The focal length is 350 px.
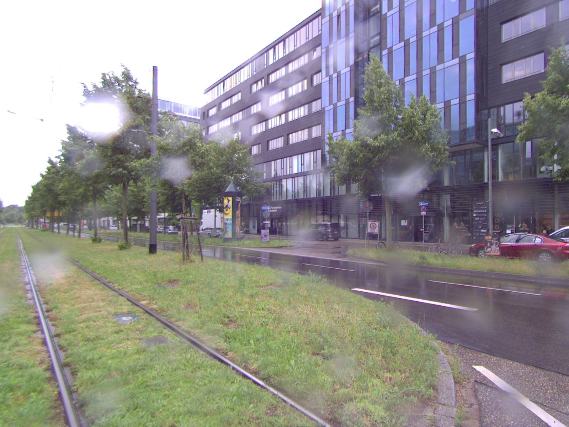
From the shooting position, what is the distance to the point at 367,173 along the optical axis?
861 inches

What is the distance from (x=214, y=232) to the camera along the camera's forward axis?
133ft

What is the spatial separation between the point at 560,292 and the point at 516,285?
127 cm

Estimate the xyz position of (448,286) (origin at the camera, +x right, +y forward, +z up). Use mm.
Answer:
(6428, 13339, -2750)

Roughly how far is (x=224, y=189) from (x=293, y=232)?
20326mm

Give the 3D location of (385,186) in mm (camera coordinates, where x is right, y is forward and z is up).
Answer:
(5969, 20327, 1508)

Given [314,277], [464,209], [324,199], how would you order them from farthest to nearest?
[324,199] → [464,209] → [314,277]

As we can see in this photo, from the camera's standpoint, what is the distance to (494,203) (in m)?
27.5

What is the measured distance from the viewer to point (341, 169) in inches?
747

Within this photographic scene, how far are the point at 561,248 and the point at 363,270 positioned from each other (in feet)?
30.4

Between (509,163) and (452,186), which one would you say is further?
(452,186)

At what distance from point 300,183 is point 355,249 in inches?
1119

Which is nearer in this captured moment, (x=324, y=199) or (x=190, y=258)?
(x=190, y=258)

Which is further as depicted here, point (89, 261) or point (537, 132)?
point (89, 261)

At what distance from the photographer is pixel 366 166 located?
62.0 feet

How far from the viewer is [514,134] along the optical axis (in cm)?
1283

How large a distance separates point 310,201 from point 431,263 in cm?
3264

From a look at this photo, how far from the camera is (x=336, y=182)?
805 inches

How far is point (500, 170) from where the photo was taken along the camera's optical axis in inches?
1105

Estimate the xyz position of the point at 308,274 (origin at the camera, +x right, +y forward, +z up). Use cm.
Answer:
(58, 831, -138)

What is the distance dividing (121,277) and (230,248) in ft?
58.6

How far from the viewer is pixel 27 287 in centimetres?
901

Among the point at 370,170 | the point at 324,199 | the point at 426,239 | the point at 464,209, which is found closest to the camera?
the point at 370,170
